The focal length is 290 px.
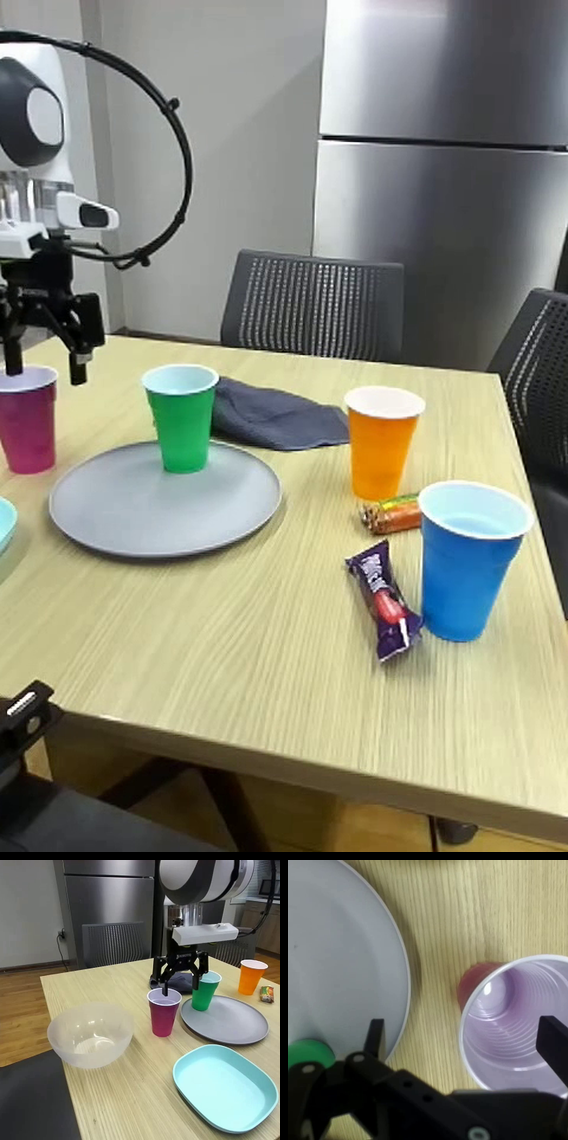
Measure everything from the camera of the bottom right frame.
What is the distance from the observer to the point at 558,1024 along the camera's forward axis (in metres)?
0.148

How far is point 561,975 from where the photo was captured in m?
0.187

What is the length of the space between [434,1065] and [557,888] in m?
0.203

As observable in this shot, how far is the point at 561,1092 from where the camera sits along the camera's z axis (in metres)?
0.176

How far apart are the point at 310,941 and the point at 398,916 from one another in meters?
0.085

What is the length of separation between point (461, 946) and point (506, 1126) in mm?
207

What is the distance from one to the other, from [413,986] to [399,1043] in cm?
6.1

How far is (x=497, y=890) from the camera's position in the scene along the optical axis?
262 mm

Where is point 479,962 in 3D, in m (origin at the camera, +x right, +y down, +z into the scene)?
(0.048, -0.035, 0.274)

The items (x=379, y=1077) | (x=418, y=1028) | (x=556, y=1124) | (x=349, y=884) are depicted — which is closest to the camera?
(x=556, y=1124)

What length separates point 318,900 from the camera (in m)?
0.253

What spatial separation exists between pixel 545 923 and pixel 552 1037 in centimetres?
15.8

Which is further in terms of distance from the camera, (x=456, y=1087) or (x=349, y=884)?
(x=456, y=1087)

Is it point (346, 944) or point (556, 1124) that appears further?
point (346, 944)

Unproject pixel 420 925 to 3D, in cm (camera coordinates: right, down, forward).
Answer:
(-0.7, -7.0, 26.5)

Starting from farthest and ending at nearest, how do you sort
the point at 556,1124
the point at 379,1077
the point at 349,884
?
the point at 349,884, the point at 379,1077, the point at 556,1124

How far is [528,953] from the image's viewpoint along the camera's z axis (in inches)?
10.83

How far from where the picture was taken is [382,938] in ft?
0.857

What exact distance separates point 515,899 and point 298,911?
198mm

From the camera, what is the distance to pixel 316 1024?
0.279 meters

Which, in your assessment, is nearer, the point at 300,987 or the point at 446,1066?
the point at 300,987

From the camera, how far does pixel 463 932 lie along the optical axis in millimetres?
268

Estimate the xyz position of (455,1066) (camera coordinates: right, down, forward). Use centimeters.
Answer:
(2.8, 6.9, 29.8)
